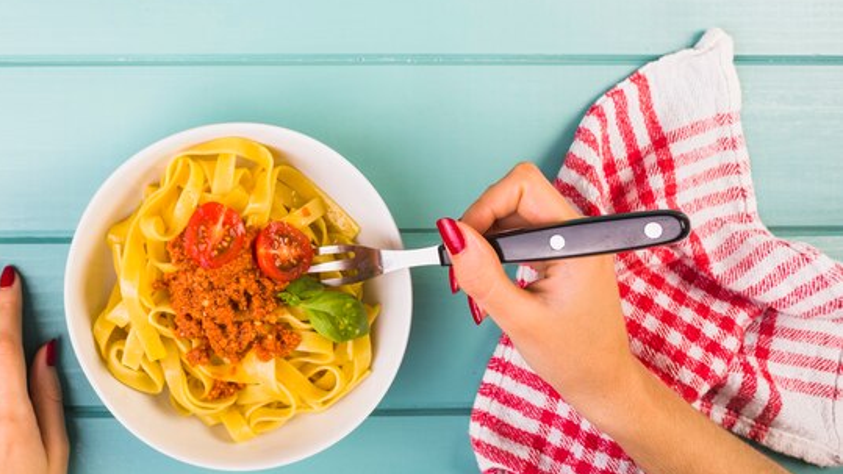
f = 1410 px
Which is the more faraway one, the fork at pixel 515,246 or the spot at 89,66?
The spot at 89,66 is the more distant one.
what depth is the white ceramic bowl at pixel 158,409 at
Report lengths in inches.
The camera is 30.8 inches from the white ceramic bowl at pixel 158,409.
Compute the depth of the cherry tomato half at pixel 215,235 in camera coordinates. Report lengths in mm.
758 millimeters from the camera.
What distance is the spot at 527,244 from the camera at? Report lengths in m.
I'd say 0.709 meters.
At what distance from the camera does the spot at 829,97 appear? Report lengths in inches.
The camera is 33.9 inches from the spot at 829,97.
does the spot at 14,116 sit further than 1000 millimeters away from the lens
Nope
